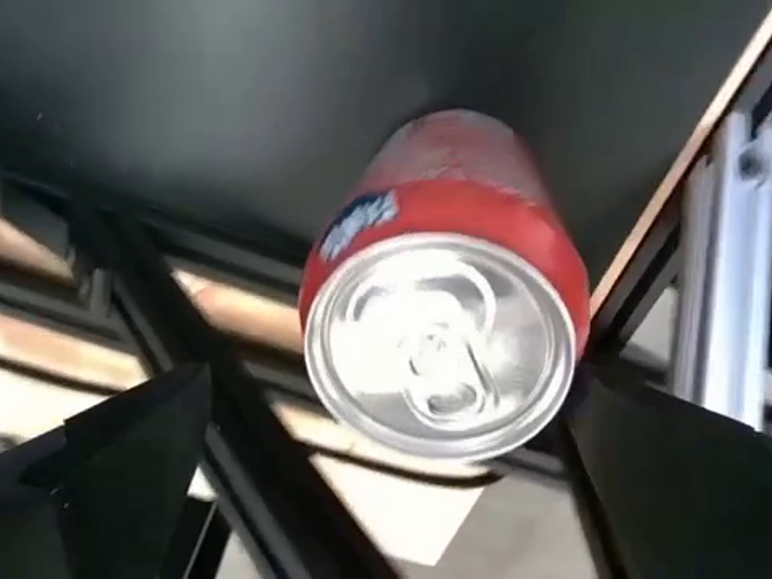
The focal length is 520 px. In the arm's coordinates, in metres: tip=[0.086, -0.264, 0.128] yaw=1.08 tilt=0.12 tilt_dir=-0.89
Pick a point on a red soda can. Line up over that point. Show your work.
Red soda can: at (443, 330)
Going straight down, the gripper lands at: (385, 384)
Error right in the picture ≈ 0.010 m
Error up in the picture ≈ 0.017 m
Picture right, in the arm's axes = (cos(yaw), sin(yaw)) = (cos(1.08), sin(1.08)) = (0.471, 0.882)
Picture up, in the arm's axes = (-sin(yaw), cos(yaw)) = (-0.882, 0.471)
Move = error right × picture right + error up × picture up = 0.010 × (0.471, 0.882) + 0.017 × (-0.882, 0.471) = (-0.010, 0.017) m
Target = tip + move = (0.086, -0.264) + (-0.010, 0.017) = (0.076, -0.247) m
Distance to move = √((-0.010)² + 0.017²) = 0.01972 m
Lined up already (within 0.02 m)? 0.01972 < 0.02, so yes
